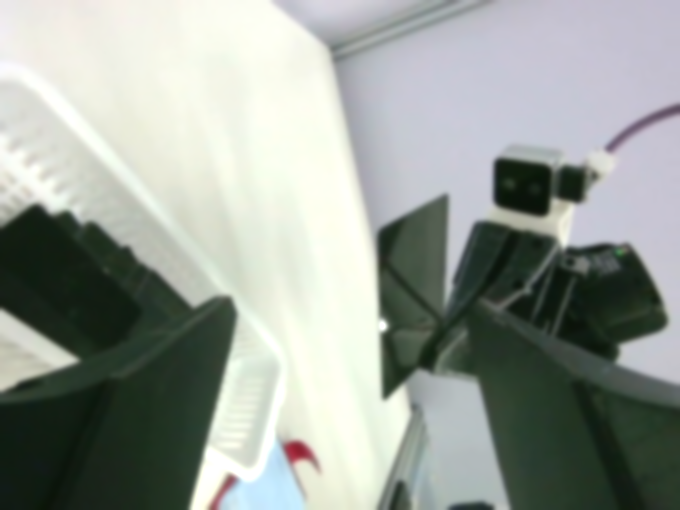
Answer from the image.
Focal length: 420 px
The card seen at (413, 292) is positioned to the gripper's right.
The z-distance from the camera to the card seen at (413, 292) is 183 mm.
